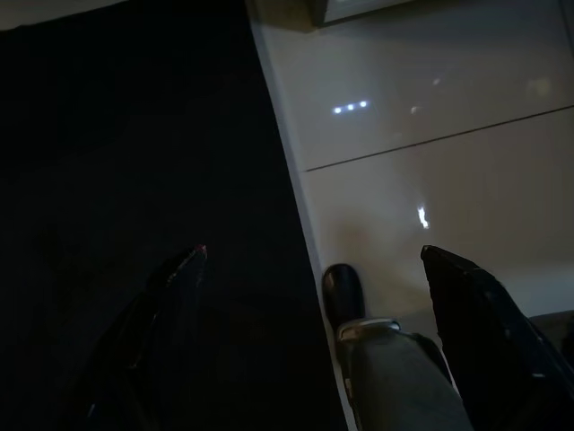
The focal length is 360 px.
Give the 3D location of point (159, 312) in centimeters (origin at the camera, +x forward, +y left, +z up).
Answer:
(7.6, 2.7, -2.1)

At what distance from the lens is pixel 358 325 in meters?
0.385

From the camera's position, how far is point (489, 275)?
0.083 m

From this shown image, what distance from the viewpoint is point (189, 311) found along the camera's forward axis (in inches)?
3.76

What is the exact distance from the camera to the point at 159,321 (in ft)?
0.247

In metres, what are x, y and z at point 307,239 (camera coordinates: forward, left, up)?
(0.595, -0.032, -0.038)

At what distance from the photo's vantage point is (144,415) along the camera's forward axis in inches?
2.74

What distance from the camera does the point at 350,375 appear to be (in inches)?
11.34

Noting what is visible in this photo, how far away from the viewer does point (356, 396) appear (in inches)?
9.71

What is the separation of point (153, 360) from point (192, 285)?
2.8cm

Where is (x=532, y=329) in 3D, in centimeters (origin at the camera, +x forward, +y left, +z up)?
(7.0, -4.8, -2.2)

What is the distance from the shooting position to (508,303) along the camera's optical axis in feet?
0.247

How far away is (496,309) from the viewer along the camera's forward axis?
0.075 meters

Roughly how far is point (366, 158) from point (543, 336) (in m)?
0.574
